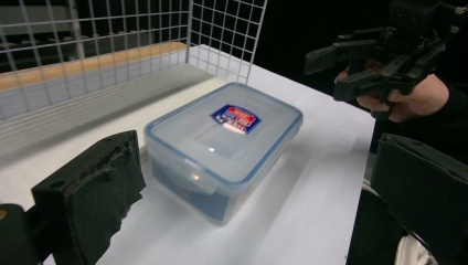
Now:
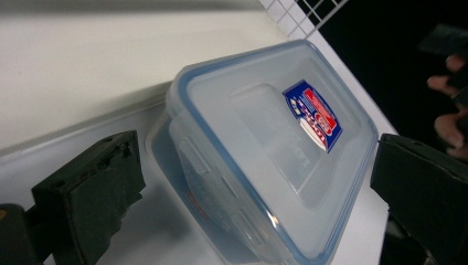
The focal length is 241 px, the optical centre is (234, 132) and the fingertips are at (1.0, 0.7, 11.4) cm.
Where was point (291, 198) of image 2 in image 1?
[218, 159]
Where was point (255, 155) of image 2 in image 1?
[192, 146]
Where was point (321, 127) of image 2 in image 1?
[241, 123]
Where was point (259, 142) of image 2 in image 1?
[195, 140]
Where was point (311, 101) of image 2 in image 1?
[233, 112]
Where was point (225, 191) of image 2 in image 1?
[182, 168]
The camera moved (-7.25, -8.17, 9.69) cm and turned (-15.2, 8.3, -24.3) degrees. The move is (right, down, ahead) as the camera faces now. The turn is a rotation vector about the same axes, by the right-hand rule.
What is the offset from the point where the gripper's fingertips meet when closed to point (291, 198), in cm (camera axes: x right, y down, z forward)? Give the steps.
Same point in image 1: (218, 159)
Lens distortion: small
With the camera's turn undone = (218, 159) rotated by (15.2, -8.3, 24.3) degrees = (186, 79)
Shift in y = 79 − 198 = -119 px
Pixels from centre = 79 − 132 = -53 px
Depth = (focal length × move down − pixels from centre × move ahead) ÷ shift = (241 × (-8.17) − (-53) × 9.69) ÷ (-119) = (-1968.97 − (-513.57)) ÷ (-119) = -1455.4 ÷ (-119) = 12.2 cm
Right of the camera = (x − centre x) × depth ÷ focal length = (291 − 234) × 12.2 ÷ 241 = 2.9 cm
Down from the camera = (y − centre y) × depth ÷ focal length = (198 − 132) × 12.2 ÷ 241 = 3.3 cm
From the fingertips = (right, down, depth) − fingertips = (2.9, 3.3, 12.2) − (1.0, 0.7, 11.4) = (1.9, 2.6, 0.8) cm
Between the fingers? no
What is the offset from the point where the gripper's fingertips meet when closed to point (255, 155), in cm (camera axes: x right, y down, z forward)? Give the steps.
Same point in image 1: (192, 146)
Lens distortion: small
With the camera's turn undone = (192, 146) rotated by (15.2, -8.3, 24.3) degrees = (166, 55)
Shift in y = 55 − 155 = -100 px
Pixels from centre = 55 − 132 = -77 px
Depth = (focal length × move down − pixels from centre × move ahead) ÷ shift = (241 × (-8.17) − (-77) × 9.69) ÷ (-100) = (-1968.97 − (-746.13)) ÷ (-100) = -1222.84 ÷ (-100) = 12.2 cm
Right of the camera = (x − centre x) × depth ÷ focal length = (255 − 234) × 12.2 ÷ 241 = 1.1 cm
Down from the camera = (y − centre y) × depth ÷ focal length = (155 − 132) × 12.2 ÷ 241 = 1.2 cm
From the fingertips = (right, down, depth) − fingertips = (1.1, 1.2, 12.2) − (1.0, 0.7, 11.4) = (0.1, 0.5, 0.8) cm
Between the fingers? maybe
